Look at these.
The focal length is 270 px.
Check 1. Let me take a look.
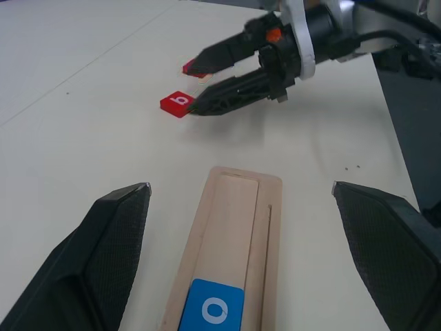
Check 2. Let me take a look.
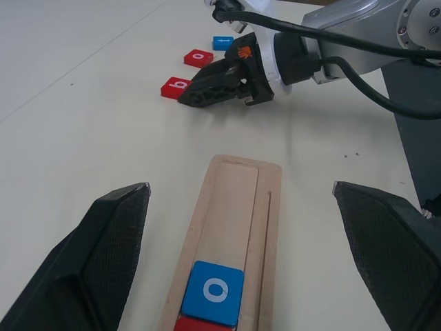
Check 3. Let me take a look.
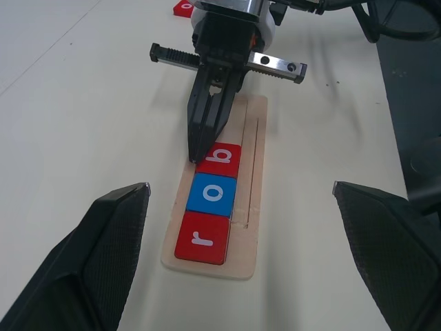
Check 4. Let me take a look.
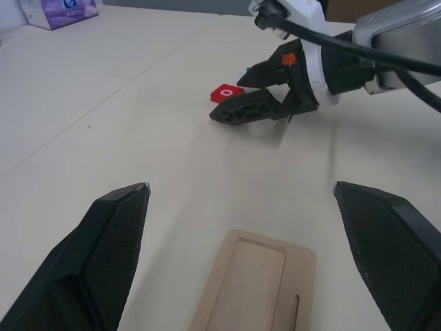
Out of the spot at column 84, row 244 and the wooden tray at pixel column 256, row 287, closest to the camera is the spot at column 84, row 244.
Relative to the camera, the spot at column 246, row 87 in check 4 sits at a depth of 34 cm.
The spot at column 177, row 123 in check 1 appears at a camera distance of 30 cm.
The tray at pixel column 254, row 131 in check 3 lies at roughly 24 cm from the camera.
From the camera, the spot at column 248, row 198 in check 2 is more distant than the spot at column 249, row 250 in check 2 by 3 cm.
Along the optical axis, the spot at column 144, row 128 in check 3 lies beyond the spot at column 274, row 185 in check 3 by 4 cm.
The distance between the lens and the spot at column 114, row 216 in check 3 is 7 cm.
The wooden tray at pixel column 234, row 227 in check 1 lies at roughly 21 cm from the camera.
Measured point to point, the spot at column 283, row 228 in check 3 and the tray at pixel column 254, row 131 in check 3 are 9 cm apart.
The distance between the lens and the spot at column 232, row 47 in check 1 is 25 cm.
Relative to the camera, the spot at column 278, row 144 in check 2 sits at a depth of 28 cm.
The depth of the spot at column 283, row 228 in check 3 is 19 cm.
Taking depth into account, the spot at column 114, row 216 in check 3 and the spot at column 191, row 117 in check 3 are 15 cm apart.
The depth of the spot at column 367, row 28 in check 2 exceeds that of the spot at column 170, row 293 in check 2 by 5 cm.
